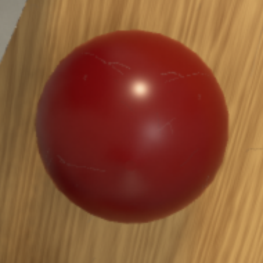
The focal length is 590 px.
**What depth would a depth sensor at the camera report for the ball at (132, 126)? A rough figure will do.**
7 inches

**Is pixel (249, 148) in excess of 20 inches from the lens?**
nope

**Checking: how far is pixel (133, 173) from my camera right now? A rough figure will do.**
7 inches

**Which is more close to camera, pixel (169, 222) or pixel (110, 51)?**
pixel (110, 51)

**For this image, is pixel (248, 261) less than 20 inches away from the camera?**
yep

